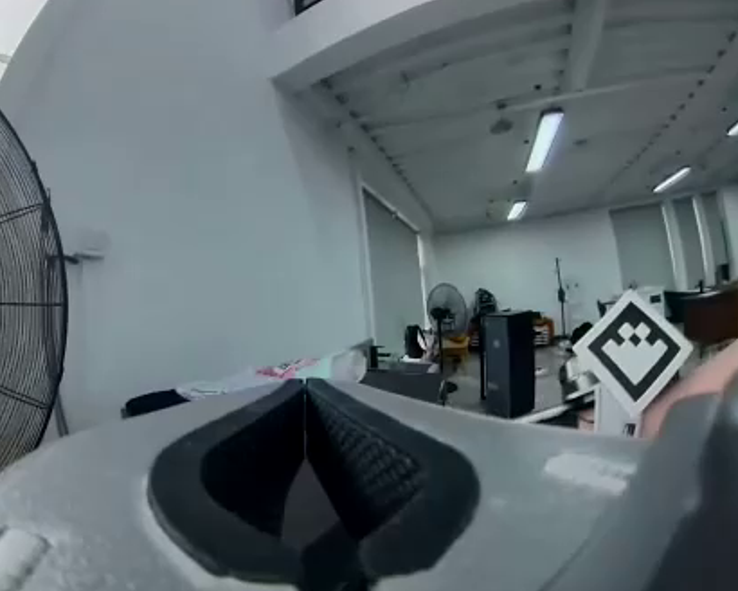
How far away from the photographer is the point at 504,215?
497.5 cm

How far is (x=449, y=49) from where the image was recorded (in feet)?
4.742

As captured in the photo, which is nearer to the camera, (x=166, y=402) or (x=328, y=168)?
(x=166, y=402)

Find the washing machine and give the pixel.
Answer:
(161, 404)

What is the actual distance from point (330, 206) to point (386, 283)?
5.600 ft

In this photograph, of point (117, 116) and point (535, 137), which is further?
point (535, 137)

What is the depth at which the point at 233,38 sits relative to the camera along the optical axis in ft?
3.052

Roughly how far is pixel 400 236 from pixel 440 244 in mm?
1730

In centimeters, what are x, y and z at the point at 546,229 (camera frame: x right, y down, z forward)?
(369.4, -120.8, 522.5)

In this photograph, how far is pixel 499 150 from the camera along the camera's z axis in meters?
3.000

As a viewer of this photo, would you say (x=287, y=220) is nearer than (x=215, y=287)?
No

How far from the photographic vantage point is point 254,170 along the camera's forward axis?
1.129 m

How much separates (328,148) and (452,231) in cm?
429.6

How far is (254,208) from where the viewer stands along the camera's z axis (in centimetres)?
113.4

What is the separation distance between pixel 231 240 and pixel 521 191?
199.57 inches

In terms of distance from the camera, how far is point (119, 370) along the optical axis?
58.0 centimetres

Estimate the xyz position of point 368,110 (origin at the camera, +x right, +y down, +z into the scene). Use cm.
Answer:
(5.3, -161.0, 206.8)

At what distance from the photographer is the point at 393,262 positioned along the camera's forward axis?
12.464 ft
